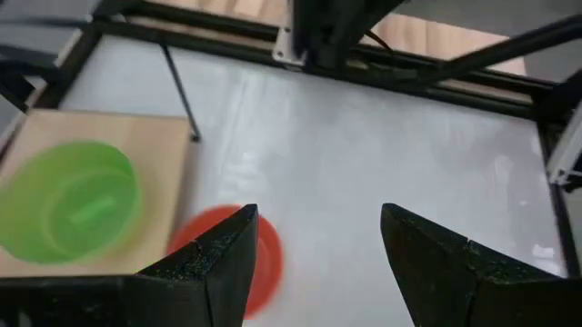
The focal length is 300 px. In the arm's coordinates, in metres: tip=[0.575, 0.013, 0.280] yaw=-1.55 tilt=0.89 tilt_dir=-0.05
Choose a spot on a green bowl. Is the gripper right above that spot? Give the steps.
Green bowl: pixel (71, 194)
Where the gripper would land: (282, 301)
Gap right in the picture: about -0.228 m
Gap up in the picture: about 0.090 m
Picture right, in the arm's axes = (cos(yaw), sin(yaw)) = (cos(-1.55), sin(-1.55)) = (0.021, -1.000)
Picture up, in the arm's axes = (-sin(yaw), cos(yaw)) = (1.000, 0.021)
Move = gap right * picture right + gap up * picture up = -0.228 * (0.021, -1.000) + 0.090 * (1.000, 0.021) = (0.085, 0.230) m
Target = tip + move = (0.575, 0.013) + (0.085, 0.230) = (0.660, 0.243) m
Distance to move = sqrt(0.085^2 + 0.230^2) = 0.245 m
Lined up (within 0.02 m)? 0.245 >= 0.02, so no
